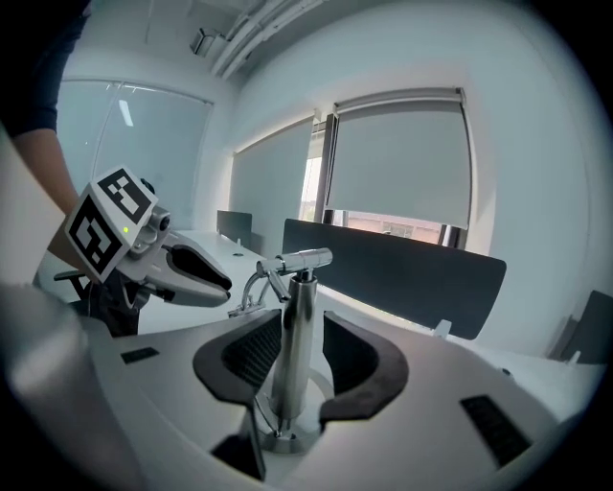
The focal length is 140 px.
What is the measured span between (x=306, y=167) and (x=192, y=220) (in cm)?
146.9

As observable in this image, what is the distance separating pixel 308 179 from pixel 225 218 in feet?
2.773

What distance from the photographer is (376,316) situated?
15.92 inches

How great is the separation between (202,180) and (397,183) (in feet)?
6.181

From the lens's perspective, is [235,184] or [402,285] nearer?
[402,285]

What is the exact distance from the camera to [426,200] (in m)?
0.505

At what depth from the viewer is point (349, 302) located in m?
0.483

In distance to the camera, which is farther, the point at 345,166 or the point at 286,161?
the point at 286,161

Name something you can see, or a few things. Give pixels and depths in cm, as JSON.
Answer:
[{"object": "short cross bar", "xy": [305, 259], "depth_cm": 11.0}]

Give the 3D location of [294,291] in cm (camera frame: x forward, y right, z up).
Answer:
(11.4, -0.9, -3.9)

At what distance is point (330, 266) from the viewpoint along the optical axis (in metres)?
0.528

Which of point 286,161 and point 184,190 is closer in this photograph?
point 286,161

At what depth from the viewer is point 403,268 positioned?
0.366 m

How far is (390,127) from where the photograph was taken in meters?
0.556

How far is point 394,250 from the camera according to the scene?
384 mm

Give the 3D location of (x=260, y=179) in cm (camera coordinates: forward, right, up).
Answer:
(114.6, -39.3, 54.0)

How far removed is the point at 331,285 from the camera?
527mm

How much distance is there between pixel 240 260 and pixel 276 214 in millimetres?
425
